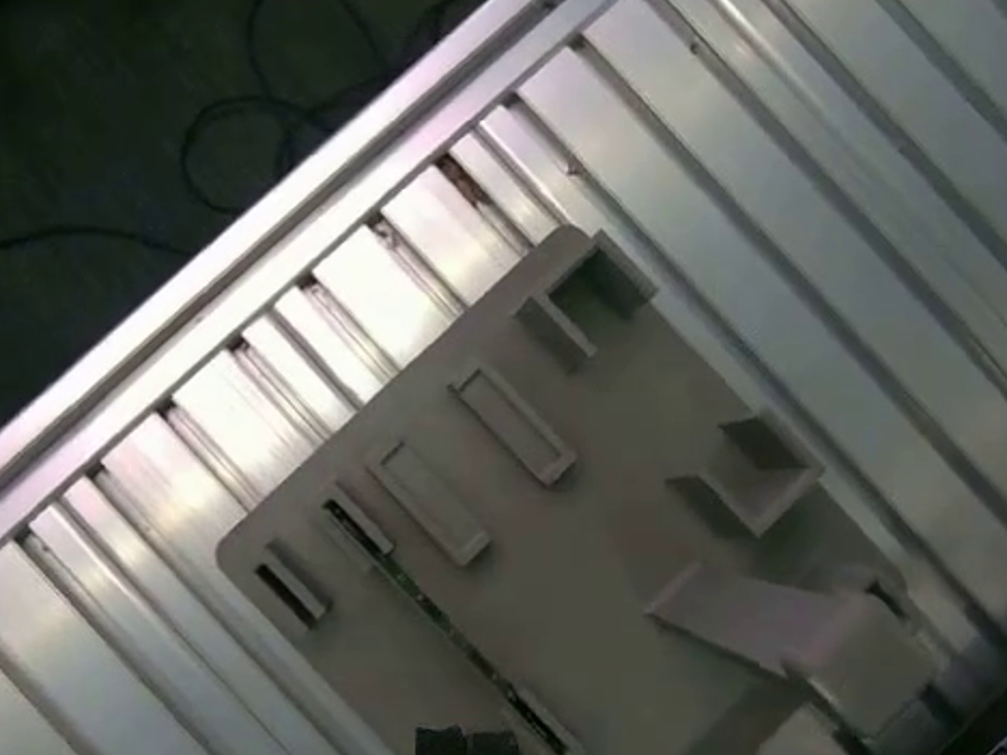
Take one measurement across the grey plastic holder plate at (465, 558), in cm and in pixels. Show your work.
Actual size ≈ 20.4 cm
Opposite edges: (388, 739), (745, 407)
Apparent size = √((745 − 388)² + (739 − 407)²) = 488 px
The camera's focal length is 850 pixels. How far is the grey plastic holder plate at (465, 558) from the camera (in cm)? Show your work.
Depth = focal length × actual size ÷ apparent size = 850 × 20.4 ÷ 488 = 35.5 cm
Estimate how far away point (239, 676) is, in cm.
35.5
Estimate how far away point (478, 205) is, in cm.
37.3
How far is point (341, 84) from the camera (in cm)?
121.8
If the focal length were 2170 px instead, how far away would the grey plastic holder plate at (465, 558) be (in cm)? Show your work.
Depth = focal length × actual size ÷ apparent size = 2170 × 20.4 ÷ 488 = 90.7 cm
